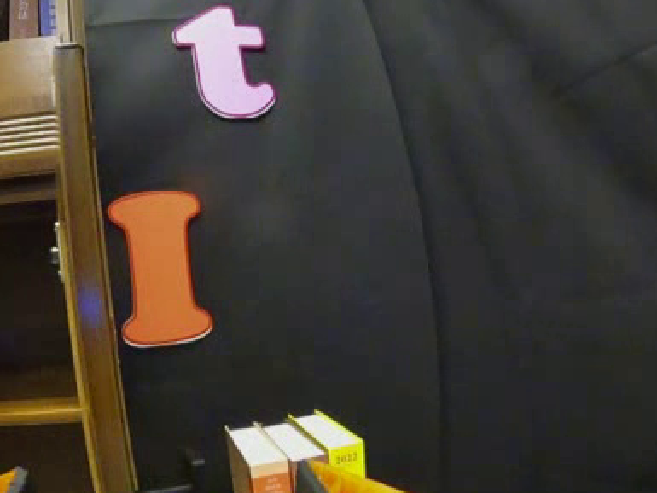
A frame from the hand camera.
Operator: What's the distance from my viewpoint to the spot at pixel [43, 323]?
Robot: Its depth is about 79.3 cm.
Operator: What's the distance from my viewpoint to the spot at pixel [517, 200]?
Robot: Its depth is about 102.2 cm.
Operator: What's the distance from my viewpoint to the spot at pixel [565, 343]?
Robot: Its depth is about 91.8 cm.
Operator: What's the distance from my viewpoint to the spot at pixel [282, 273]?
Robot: Its depth is about 106.8 cm.
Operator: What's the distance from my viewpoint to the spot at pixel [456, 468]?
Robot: Its depth is about 110.9 cm.
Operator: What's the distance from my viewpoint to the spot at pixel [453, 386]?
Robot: Its depth is about 114.7 cm.
